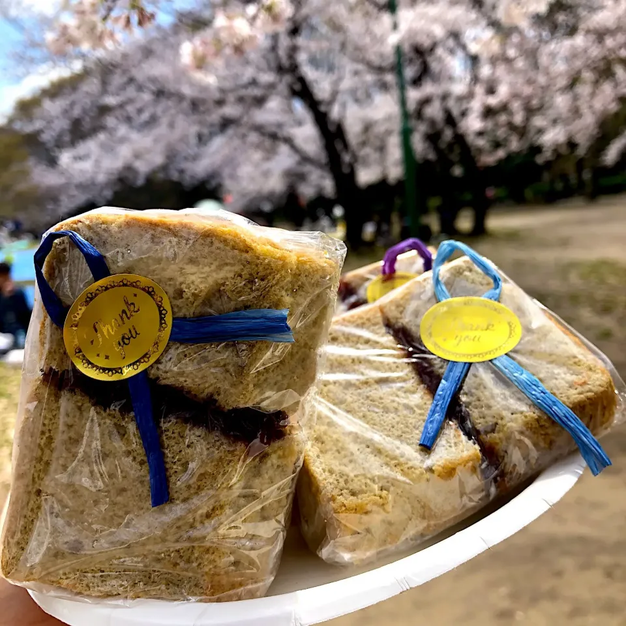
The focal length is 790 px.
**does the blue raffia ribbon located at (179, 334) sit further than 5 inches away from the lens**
yep

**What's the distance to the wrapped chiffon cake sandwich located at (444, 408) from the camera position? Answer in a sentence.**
From the lens, the wrapped chiffon cake sandwich located at (444, 408) is about 10.2 inches away.

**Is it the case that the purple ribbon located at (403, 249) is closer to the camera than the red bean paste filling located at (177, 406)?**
nope

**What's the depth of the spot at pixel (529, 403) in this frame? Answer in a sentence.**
The z-distance from the camera to the spot at pixel (529, 403) is 10.4 inches.

